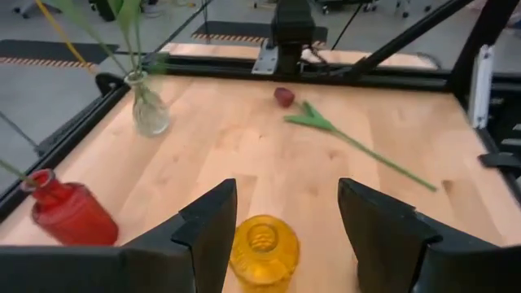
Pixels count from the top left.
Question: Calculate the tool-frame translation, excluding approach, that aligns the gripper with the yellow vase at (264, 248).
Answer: Left: 0.8 cm and down: 11.0 cm.

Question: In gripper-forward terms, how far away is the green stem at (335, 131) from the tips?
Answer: Around 37.6 cm.

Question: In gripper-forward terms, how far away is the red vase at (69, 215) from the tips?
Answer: Around 14.3 cm.

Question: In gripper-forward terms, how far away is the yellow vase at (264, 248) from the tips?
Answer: Around 9.6 cm.

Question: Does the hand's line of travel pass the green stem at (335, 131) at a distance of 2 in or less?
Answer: Nope.

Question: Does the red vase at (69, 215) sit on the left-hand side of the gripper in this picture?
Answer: Yep.

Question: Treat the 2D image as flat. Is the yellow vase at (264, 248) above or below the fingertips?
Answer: Below.

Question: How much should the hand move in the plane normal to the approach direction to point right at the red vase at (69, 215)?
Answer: Left: 21.9 cm and down: 10.8 cm.

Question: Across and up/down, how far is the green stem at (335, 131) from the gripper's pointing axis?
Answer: Right: 12.4 cm and down: 8.1 cm.

